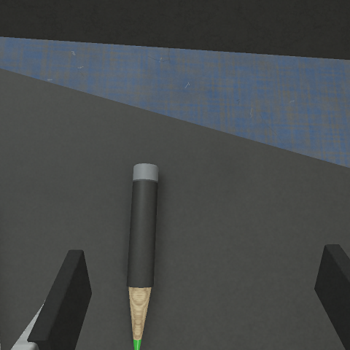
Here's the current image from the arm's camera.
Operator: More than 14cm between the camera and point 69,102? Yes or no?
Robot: yes
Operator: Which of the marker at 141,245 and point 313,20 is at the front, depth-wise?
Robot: marker at 141,245
